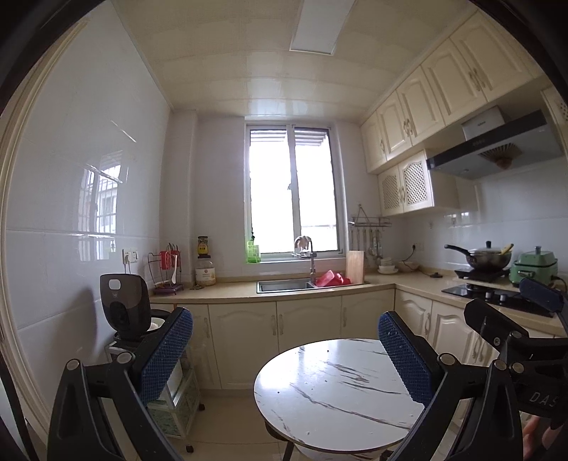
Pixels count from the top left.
what is distance of the spot at pixel 239,195 to the camera
Answer in feet. Round it. Answer in JSON. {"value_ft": 6}
I'd like to know the distance between the spot at pixel 267,336 and the spot at pixel 373,88. Answer in feet. Round it. Answer in JSON. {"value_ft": 7}
Which is further into the scene, the spot at pixel 373,88 or the spot at pixel 374,185? Answer in JSON. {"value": "spot at pixel 374,185"}
Could you estimate how far the spot at pixel 295,240 is from the camera, in feet? Round it. Answer in JSON. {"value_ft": 7}
Work out which of the spot at pixel 432,233 and the spot at pixel 267,336 is closer to the camera. Answer in JSON. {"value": "spot at pixel 267,336"}
what is distance between the spot at pixel 403,140 and the spot at pixel 239,195
Answer in feet. Round it. Answer in JSON. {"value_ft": 5}
So how far is the spot at pixel 295,240 from the spot at pixel 374,185, in feet? Round it. Answer in JSON. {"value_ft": 3}
